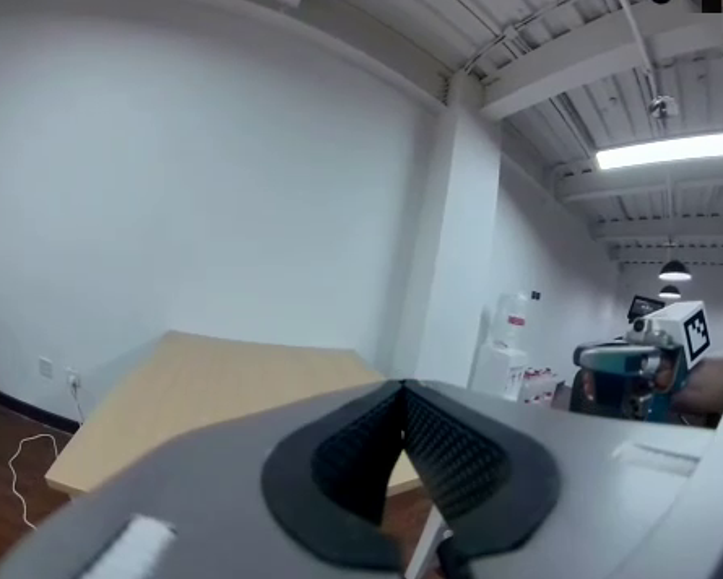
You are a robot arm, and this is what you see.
Roughly how much farther back than the spot at pixel <252, 140> is the spot at pixel <413, 54>?
(1) 0.24 metres (2) 0.16 metres
(2)
Along the viewing direction, how far away is the spot at pixel <510, 60>?
(1) 1.10 metres (2) 0.17 metres (3) 0.60 metres (4) 0.32 metres
(1)
How much more depth does the spot at pixel <467, 329> have than the table @ <226, 387>?
(1) 0.53 metres (2) 0.80 metres
(2)
Is the spot at pixel <299, 257> more distant from the camera than 0.6 metres?
(1) Yes (2) No
(1)
What distance is the spot at pixel <571, 142> from the camera at?
(1) 5.90 metres (2) 1.65 metres (3) 3.12 metres (4) 0.88 metres
(2)
Distance of the spot at pixel <585, 153> from the lens?
(1) 4.55 metres (2) 1.71 metres (3) 1.05 metres (4) 2.79 metres
(2)
What is the Euclidean distance between the table @ <226, 387> and the spot at pixel <510, 60>?
(1) 4.63 metres (2) 2.44 metres
(2)
how far the spot at pixel <299, 257> from the spot at pixel <252, 140>
(1) 1.01 metres (2) 0.65 metres
(2)
